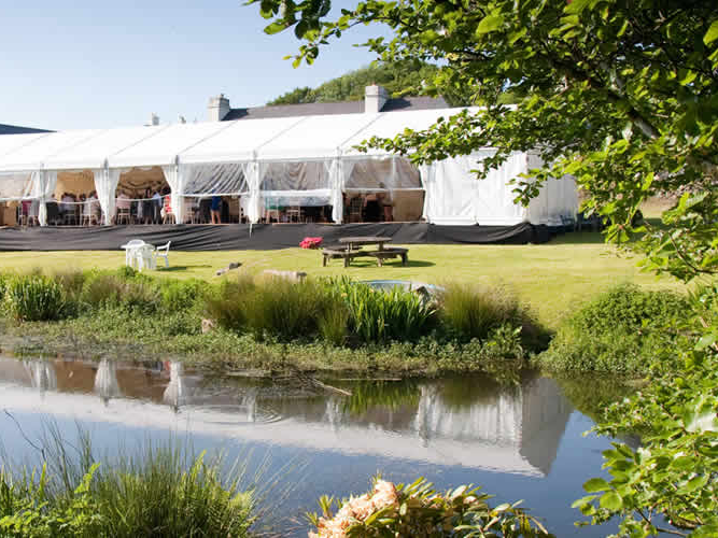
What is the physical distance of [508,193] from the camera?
1939cm

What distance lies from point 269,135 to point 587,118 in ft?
65.4

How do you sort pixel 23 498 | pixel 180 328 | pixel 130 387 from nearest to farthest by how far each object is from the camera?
pixel 23 498
pixel 130 387
pixel 180 328

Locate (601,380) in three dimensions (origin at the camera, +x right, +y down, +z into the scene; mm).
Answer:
(2341, 1090, 8855)

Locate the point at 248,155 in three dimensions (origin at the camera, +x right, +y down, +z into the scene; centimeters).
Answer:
(-276, -283, 2139)

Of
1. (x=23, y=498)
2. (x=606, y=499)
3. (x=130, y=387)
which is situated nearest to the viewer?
(x=606, y=499)

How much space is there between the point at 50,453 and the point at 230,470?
1066 millimetres

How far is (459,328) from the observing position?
10194 millimetres

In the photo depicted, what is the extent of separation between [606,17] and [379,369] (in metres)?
7.69

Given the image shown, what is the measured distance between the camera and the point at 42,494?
395 cm

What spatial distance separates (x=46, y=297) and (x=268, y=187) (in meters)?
9.93

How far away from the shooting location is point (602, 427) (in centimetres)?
339

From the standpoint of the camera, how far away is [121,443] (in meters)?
5.84

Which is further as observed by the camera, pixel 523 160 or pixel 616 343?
pixel 523 160

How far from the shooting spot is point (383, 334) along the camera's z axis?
10.1 metres

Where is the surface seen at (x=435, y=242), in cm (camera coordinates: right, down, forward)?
(169, -60, 1995)

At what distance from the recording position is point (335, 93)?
219 feet

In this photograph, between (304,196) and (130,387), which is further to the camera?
(304,196)

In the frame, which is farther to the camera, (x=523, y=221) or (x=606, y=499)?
(x=523, y=221)

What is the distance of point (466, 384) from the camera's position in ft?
28.8

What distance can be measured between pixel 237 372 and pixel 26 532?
5.74 m

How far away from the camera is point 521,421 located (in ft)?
24.8

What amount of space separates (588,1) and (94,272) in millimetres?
12465
